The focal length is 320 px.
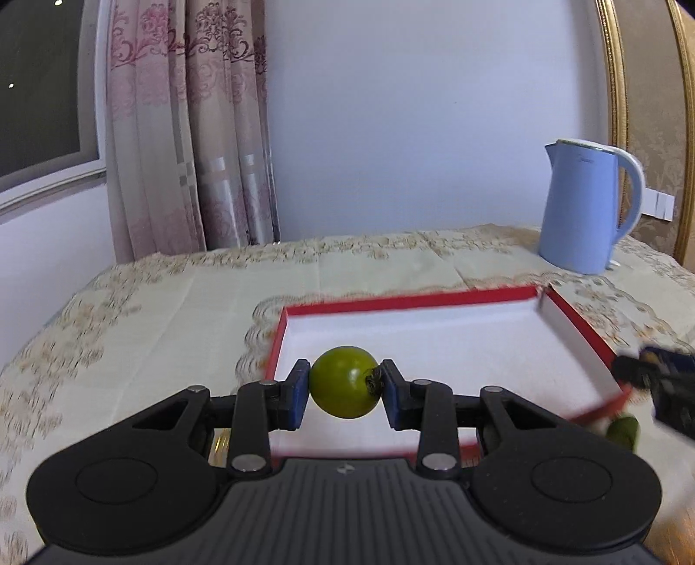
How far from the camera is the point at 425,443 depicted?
0.07 m

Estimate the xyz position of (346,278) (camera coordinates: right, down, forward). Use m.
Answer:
(0.001, -0.016, 0.475)

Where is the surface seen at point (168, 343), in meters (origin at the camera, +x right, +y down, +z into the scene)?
(-0.211, 0.064, 0.344)

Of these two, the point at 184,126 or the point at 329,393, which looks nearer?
the point at 329,393

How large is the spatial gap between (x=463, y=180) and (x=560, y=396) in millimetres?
977

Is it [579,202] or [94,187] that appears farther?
[94,187]

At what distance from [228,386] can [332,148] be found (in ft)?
3.52

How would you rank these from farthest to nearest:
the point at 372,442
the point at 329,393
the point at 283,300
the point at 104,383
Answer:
the point at 283,300
the point at 104,383
the point at 372,442
the point at 329,393

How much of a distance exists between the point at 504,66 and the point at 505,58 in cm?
2.9

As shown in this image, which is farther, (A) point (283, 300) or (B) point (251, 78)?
(B) point (251, 78)

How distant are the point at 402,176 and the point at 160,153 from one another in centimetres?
81.2

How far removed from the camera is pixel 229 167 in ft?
2.79

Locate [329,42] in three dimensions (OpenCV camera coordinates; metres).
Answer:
(-0.061, -0.928, 0.964)

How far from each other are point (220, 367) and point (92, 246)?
0.74 meters

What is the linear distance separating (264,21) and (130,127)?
2.602 ft

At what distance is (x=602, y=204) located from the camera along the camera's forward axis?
41.6cm

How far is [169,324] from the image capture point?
0.38 m

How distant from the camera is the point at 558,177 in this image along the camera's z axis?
0.46m

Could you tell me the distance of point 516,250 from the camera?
55.4cm

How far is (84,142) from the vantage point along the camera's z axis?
624 mm

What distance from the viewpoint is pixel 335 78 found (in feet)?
3.37

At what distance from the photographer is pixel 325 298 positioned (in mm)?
424

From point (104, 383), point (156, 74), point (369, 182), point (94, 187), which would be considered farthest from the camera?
point (369, 182)
